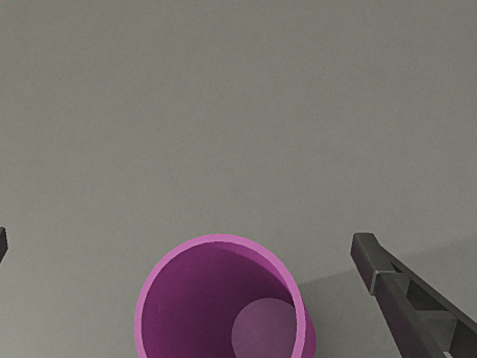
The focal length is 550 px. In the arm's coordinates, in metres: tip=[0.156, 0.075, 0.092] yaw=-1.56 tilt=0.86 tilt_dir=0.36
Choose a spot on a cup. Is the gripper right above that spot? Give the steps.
Cup: at (222, 327)
Spot straight below the gripper: (294, 311)
Gap right in the picture ~ -0.035 m
Gap up in the picture ~ -0.009 m
Picture right, in the arm's axes = (cos(yaw), sin(yaw)) = (cos(-1.56), sin(-1.56)) = (0.011, -1.000)
Picture up, in the arm's axes = (-sin(yaw), cos(yaw)) = (1.000, 0.011)
Move = gap right * picture right + gap up * picture up = -0.035 * (0.011, -1.000) + (-0.009) * (1.000, 0.011) = (-0.009, 0.035) m
Target = tip + move = (0.156, 0.075) + (-0.009, 0.035) = (0.147, 0.110) m
Distance to move = sqrt((-0.009)**2 + 0.035**2) = 0.036 m
Lined up (within 0.02 m)? 0.036 >= 0.02, so no
